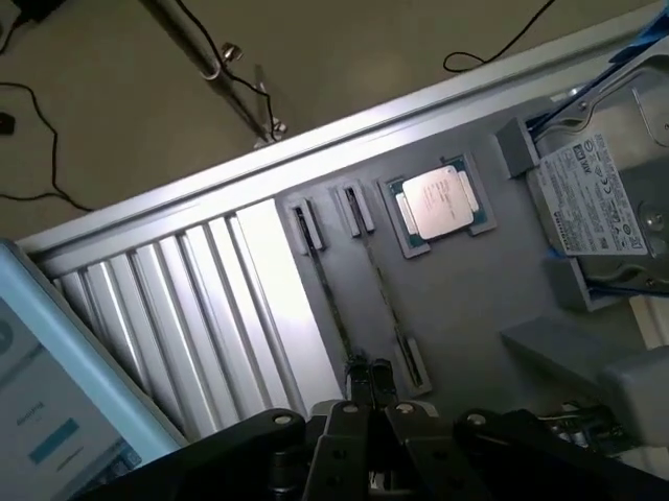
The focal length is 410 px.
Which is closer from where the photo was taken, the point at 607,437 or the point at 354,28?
the point at 607,437

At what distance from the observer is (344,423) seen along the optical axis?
0.326 ft

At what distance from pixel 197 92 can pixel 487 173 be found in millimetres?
1077

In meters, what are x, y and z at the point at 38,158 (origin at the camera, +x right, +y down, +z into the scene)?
(-0.849, -0.279, 1.169)

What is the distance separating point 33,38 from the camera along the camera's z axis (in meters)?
1.179

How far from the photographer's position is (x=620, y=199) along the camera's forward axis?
0.188 metres

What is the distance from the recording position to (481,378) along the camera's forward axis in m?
0.278

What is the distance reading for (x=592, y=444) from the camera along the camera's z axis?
207 mm

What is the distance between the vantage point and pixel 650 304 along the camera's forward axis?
28.3cm

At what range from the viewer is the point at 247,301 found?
297mm

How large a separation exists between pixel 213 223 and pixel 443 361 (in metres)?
0.190

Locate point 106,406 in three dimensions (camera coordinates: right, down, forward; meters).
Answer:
(-0.147, 0.098, 0.262)

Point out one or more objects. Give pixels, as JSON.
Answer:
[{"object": "metal pole", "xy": [210, 57]}]

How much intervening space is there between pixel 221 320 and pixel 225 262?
4.2 cm

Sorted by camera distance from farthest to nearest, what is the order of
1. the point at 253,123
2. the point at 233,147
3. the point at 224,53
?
the point at 233,147 → the point at 253,123 → the point at 224,53

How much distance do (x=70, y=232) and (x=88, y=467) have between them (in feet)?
0.536

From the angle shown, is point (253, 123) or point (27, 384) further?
point (253, 123)

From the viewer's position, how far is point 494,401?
0.908 feet
